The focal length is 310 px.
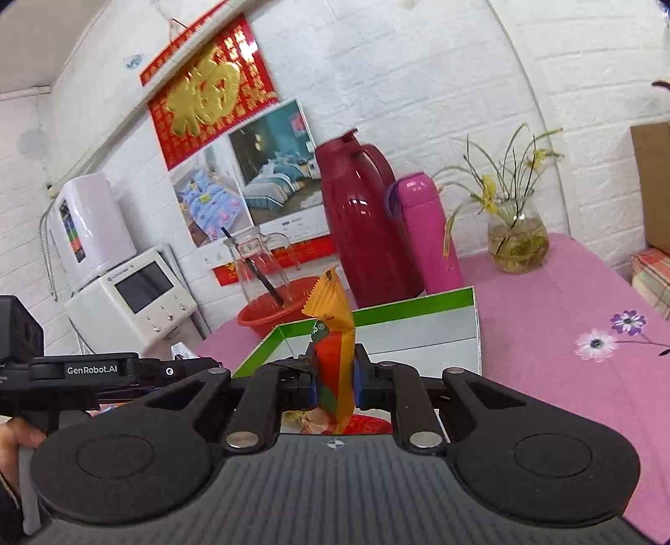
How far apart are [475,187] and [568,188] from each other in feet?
0.645

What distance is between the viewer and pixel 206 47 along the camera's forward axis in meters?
0.547

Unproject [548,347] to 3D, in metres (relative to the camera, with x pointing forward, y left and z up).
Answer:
(0.270, -0.224, -0.078)

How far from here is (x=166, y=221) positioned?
770 millimetres

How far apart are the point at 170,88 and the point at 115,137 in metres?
0.277

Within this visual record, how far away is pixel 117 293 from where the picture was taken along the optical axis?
63.8 cm

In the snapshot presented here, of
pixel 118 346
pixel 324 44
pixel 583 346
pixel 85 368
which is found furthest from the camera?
pixel 118 346

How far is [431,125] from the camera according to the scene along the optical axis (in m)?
0.511

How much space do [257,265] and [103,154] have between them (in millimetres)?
742

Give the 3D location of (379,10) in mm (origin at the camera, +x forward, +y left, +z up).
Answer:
(439, -81, 507)

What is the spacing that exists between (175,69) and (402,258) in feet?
2.282

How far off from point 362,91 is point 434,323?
0.443m

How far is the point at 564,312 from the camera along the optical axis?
30.3 cm

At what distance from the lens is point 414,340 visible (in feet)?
1.221

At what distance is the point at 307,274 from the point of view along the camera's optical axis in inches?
27.03

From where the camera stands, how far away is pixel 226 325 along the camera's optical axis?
78.6 cm

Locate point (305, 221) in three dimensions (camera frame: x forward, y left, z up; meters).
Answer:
(0.633, 0.066, 0.107)

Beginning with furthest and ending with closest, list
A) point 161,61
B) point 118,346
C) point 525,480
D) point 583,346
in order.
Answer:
point 118,346
point 161,61
point 583,346
point 525,480

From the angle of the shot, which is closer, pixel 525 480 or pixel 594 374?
pixel 525 480

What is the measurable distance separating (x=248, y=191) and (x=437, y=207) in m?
0.413

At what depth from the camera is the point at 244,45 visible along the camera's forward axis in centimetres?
52.8

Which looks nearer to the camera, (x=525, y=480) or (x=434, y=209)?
(x=525, y=480)

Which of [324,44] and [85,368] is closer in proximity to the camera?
[85,368]
